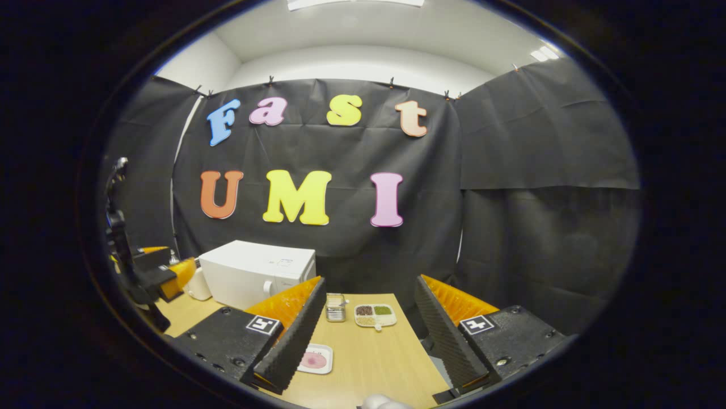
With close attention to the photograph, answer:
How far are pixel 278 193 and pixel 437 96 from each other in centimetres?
130.7

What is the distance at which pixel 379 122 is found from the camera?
37.98 inches

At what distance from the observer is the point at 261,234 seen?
2.800 feet

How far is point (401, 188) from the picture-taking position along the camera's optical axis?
37.17 inches

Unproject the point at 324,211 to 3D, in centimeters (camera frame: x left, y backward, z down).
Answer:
(21.3, -92.0, 0.8)

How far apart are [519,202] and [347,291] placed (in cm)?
100.1

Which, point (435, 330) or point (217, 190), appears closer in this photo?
point (435, 330)

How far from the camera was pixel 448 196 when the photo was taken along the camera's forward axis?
0.967 meters

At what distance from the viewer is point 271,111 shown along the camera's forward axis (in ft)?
2.733

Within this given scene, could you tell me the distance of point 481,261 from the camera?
744 mm

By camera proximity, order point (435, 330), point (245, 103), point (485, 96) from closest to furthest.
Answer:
point (435, 330), point (485, 96), point (245, 103)

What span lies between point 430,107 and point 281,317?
135.8 centimetres

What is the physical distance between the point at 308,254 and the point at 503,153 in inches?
40.95

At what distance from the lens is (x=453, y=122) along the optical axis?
988mm

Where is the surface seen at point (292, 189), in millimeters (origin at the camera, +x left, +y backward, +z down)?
(385, -888, -120)

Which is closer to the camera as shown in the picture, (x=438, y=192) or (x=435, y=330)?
(x=435, y=330)

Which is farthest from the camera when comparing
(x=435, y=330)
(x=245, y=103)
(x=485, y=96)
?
(x=245, y=103)

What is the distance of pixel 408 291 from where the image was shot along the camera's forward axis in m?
0.953

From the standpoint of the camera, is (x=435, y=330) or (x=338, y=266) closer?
(x=435, y=330)

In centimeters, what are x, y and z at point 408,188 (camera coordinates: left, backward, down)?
(-22.6, -94.2, -12.9)

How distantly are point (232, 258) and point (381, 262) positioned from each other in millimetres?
733

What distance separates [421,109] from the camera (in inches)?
38.77

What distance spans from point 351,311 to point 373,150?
0.904 m
